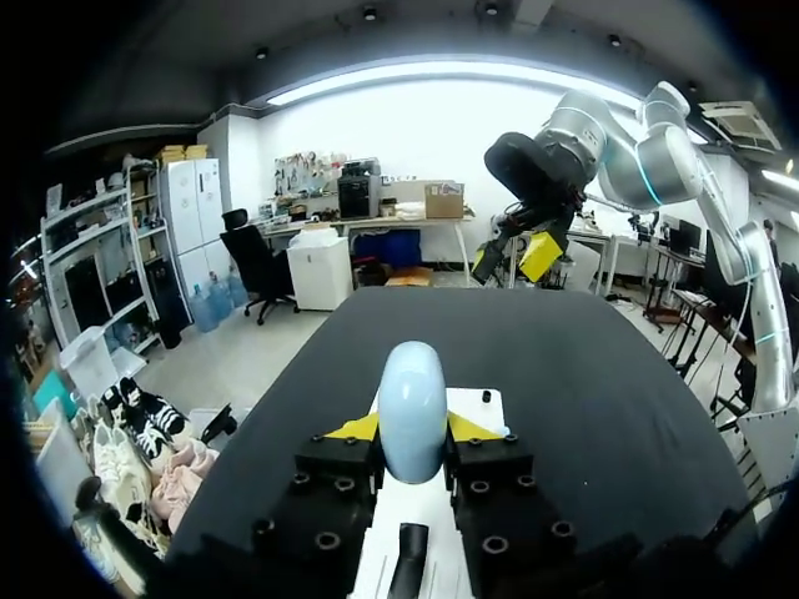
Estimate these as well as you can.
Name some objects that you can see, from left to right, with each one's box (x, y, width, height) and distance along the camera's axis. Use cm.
- blue water bottle: [189, 285, 29, 48]; 199.0 cm
- blue water bottle: [210, 272, 22, 49]; 222.2 cm
- black office chair: [221, 225, 79, 101]; 211.8 cm
- blue water bottle: [227, 266, 21, 41]; 251.8 cm
- white cabinet: [287, 238, 65, 73]; 214.5 cm
- black coffee machine: [338, 158, 44, 62]; 235.9 cm
- cardboard box: [424, 182, 40, 36]; 225.2 cm

